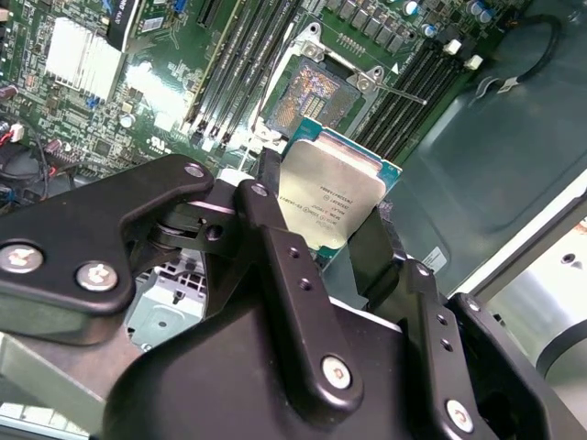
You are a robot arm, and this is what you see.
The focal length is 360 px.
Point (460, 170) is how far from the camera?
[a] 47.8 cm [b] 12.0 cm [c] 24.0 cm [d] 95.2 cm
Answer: c
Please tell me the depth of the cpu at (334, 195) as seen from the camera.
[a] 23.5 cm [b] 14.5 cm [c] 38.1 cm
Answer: b
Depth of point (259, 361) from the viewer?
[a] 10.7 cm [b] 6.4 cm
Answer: b
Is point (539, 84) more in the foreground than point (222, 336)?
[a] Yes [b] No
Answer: b
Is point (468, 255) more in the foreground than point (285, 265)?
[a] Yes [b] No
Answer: b
